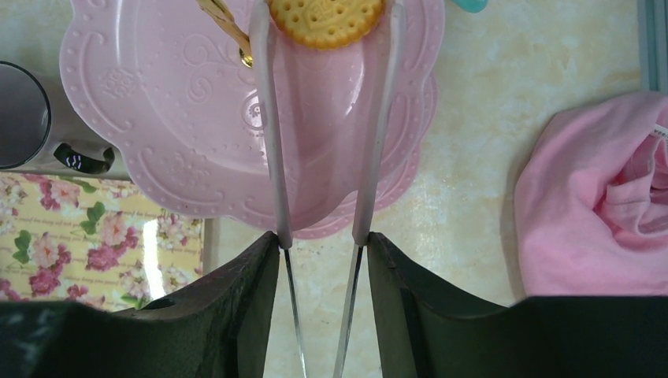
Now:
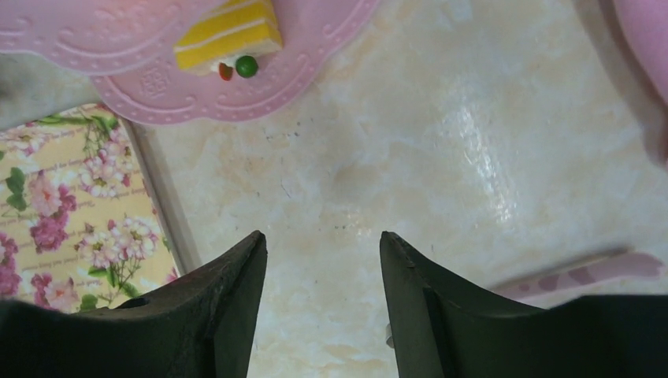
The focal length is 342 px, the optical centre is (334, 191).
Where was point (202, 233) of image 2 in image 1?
hidden
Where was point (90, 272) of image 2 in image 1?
[122, 297]
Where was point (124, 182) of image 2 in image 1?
[182, 241]
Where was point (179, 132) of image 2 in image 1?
[238, 223]
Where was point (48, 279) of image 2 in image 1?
[84, 291]
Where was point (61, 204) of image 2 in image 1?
[124, 240]
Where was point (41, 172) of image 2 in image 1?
[119, 213]
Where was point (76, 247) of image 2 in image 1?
[121, 275]
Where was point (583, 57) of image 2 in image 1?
[499, 268]
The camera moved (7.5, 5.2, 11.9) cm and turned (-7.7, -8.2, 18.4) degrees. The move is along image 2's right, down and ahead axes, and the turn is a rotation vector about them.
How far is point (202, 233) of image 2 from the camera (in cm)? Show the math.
Match in image 1: hidden, so can't triangulate
Estimated depth ~ 27.2 cm
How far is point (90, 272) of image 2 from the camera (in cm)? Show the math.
Match in image 1: (122, 297)
Lens distortion: small
Without the rotation = (122, 297) rotated by (7.7, 8.2, -18.4) degrees = (222, 291)
Parallax in x = 222 - 90 = 132 px
Pixels from centre = 222 - 334 = -112 px
Depth = (focal length * move right - pixels from centre * move ahead) / parallax = (342 * 7.5 - (-112) * 11.9) / 132 = (2565 - (-1332.8)) / 132 = 3897.8 / 132 = 29.5 cm
